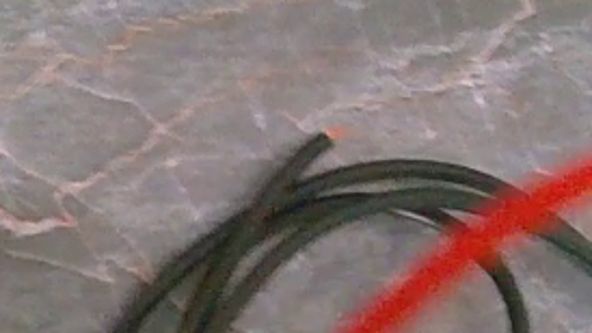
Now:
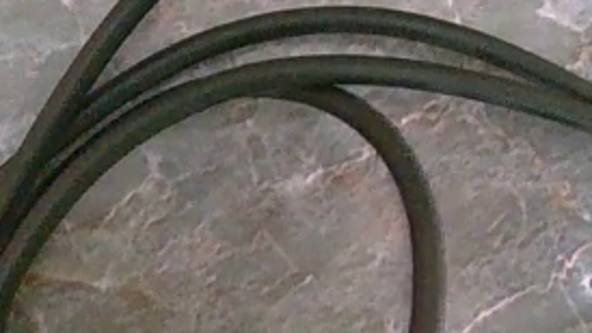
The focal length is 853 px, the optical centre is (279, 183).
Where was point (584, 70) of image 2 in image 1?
[581, 231]
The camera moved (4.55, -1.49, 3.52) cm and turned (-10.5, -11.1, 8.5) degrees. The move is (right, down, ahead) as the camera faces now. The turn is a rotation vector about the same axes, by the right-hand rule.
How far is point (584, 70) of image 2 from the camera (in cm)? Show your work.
Same point in image 1: (581, 231)
Lens distortion: small
With the camera's turn undone = (581, 231) rotated by (10.5, 11.1, -8.5) degrees = (780, 8)
Shift in x = 780 - 584 = 196 px
Pixels from centre = 780 - 279 = 501 px
Depth = (focal length * move right - pixels from centre * move ahead) / shift = (853 * 4.55 - 501 * 3.52) / 196 = (3881.15 - 1763.52) / 196 = 2117.63 / 196 = 10.8 cm
